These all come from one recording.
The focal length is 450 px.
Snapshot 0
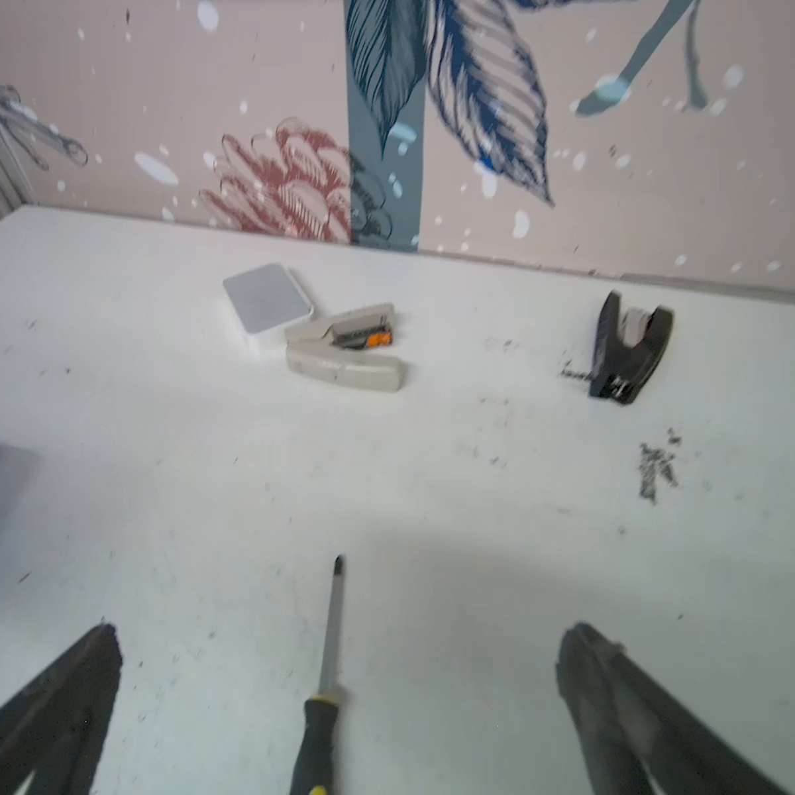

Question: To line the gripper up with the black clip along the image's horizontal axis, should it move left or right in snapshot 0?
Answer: Right.

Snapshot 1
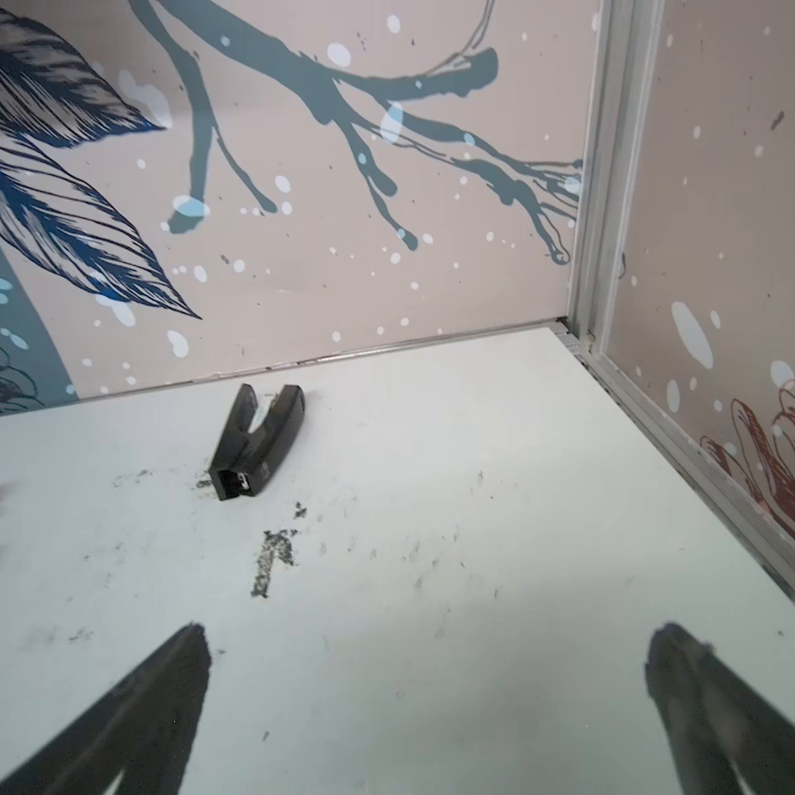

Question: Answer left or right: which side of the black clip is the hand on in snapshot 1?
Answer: Right.

